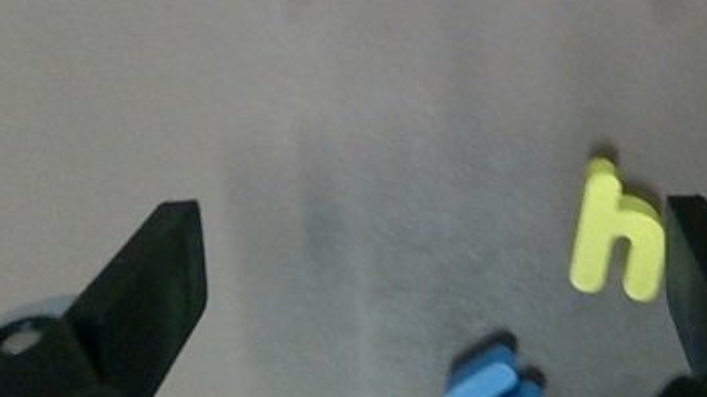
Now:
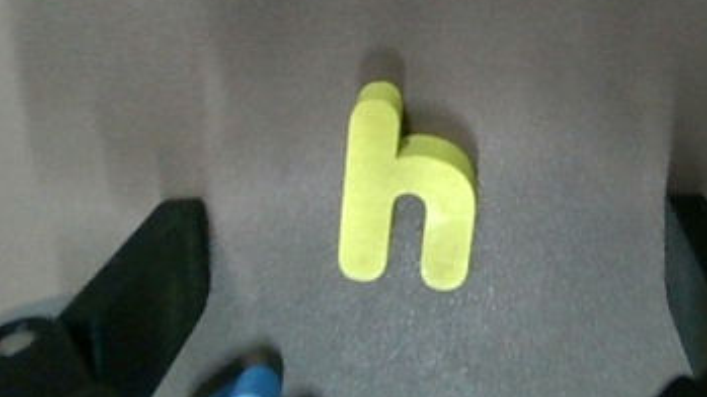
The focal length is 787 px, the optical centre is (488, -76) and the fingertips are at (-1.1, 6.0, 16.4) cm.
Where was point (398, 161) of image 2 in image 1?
[615, 213]
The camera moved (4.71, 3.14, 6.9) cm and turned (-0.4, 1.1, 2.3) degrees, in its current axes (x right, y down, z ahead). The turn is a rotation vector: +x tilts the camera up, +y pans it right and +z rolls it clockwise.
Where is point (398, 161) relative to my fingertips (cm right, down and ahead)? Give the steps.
Match in image 1: (615, 213)
Lens distortion: small
With the camera's turn undone = (615, 213) rotated by (0.4, -1.1, -2.3) degrees = (611, 201)
Disparity in x = 611 - 398 = 213 px
Pixels from centre = 611 - 488 = 123 px
Depth = (focal length * move right - pixels from centre * move ahead) / disparity = (787 * 4.71 - 123 * 6.9) / 213 = (3706.77 - 848.7) / 213 = 2858.07 / 213 = 13.4 cm
Right of the camera = (x - centre x) * depth / focal length = (398 - 488) * 13.4 / 787 = -1.5 cm
Down from the camera = (y - centre y) * depth / focal length = (161 - (-76)) * 13.4 / 787 = 4.0 cm
Offset = (right, down, depth) - fingertips = (-1.5, 4.0, 13.4) - (-1.1, 6.0, 16.4) = (-0.4, -2.0, -3.0) cm
Between the fingers? no
